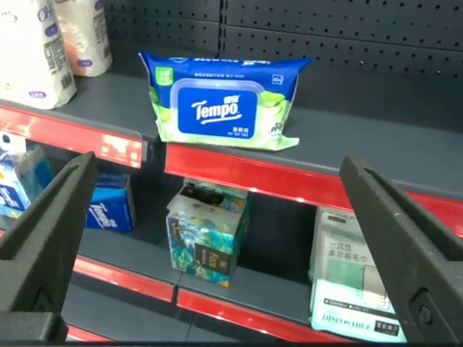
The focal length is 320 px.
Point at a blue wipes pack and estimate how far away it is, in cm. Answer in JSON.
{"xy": [222, 97], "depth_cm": 37.5}
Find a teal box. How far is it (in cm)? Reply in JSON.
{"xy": [208, 231], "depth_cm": 57.2}
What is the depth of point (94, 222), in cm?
77.2
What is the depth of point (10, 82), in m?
0.46
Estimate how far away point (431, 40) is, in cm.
50.6
